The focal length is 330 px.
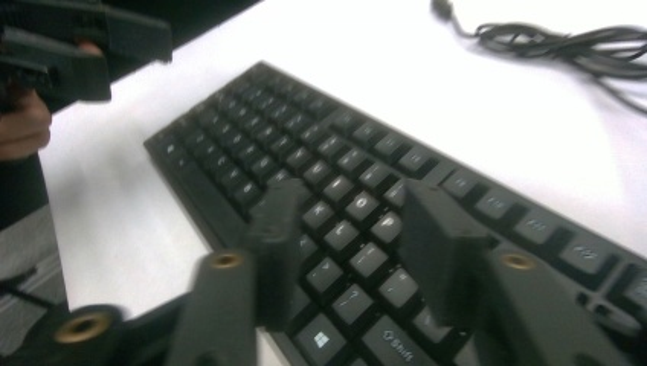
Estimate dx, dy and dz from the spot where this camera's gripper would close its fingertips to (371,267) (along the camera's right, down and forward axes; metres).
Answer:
(0.013, 0.032, 0.038)

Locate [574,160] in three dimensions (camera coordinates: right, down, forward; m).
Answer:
(0.140, -0.012, 0.184)

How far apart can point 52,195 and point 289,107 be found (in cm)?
22.2

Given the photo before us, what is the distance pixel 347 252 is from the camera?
0.524 ft

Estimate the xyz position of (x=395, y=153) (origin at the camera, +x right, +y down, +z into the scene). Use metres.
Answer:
(0.042, -0.017, 0.189)

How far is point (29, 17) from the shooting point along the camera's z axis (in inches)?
7.64

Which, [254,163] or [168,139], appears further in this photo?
[168,139]

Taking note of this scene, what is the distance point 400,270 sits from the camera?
0.15 meters

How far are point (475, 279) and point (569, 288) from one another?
0.272ft

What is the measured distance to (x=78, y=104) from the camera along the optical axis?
15.23 inches

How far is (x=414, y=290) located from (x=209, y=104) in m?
0.22

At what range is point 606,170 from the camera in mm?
175

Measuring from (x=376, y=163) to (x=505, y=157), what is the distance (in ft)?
0.26

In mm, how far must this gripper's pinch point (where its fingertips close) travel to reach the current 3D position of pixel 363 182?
71

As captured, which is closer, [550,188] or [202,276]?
[202,276]

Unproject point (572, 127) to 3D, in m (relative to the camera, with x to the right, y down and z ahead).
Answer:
(0.150, -0.034, 0.198)

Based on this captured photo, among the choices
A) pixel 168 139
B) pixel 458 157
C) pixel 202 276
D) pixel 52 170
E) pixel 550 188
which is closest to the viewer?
pixel 202 276

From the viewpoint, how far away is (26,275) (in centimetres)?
112.3

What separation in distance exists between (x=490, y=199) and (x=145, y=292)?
0.20 metres

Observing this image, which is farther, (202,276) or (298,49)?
(298,49)

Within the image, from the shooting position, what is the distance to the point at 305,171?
19.8 cm

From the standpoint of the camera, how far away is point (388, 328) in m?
0.13

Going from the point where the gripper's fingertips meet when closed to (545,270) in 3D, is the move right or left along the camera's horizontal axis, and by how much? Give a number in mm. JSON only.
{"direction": "right", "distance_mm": 35}

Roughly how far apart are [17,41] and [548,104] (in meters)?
0.29

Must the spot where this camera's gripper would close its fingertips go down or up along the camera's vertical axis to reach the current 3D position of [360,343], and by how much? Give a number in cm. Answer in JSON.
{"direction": "down", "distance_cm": 5.8}

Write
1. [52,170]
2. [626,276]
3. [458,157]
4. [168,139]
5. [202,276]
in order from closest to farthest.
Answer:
1. [202,276]
2. [626,276]
3. [458,157]
4. [168,139]
5. [52,170]

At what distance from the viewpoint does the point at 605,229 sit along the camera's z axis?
0.513ft
